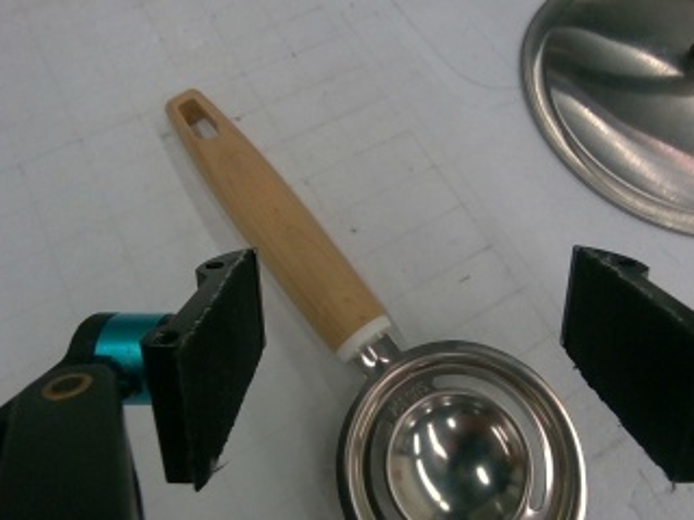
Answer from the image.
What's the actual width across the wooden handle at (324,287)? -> 21 mm
